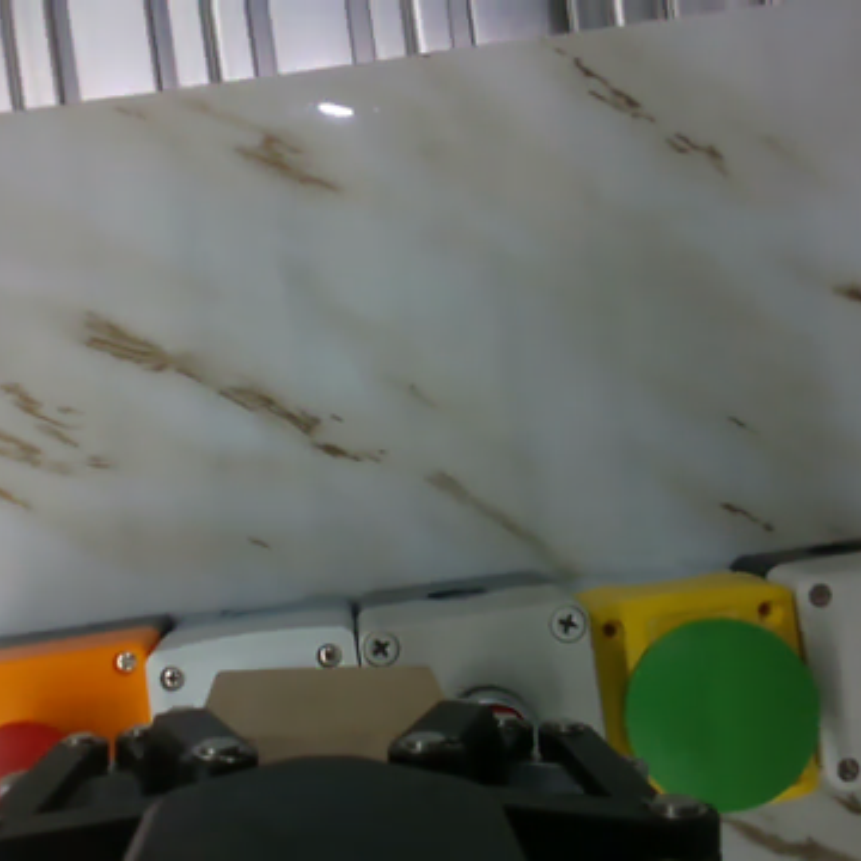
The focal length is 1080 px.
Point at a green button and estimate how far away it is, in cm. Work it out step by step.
Pixel: (721, 685)
Edge pixels: (633, 678), (814, 746)
Span in the image = √((814 − 633)² + (746 − 678)²) = 193 px
Actual span ≈ 5.9 cm
Depth = focal length × actual span / span in the image = 1080 × 5.9 / 193 = 33.0 cm
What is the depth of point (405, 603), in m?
0.379
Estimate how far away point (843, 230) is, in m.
0.428
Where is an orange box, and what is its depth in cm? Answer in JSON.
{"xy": [65, 682], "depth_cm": 36.1}
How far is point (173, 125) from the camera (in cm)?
43.0
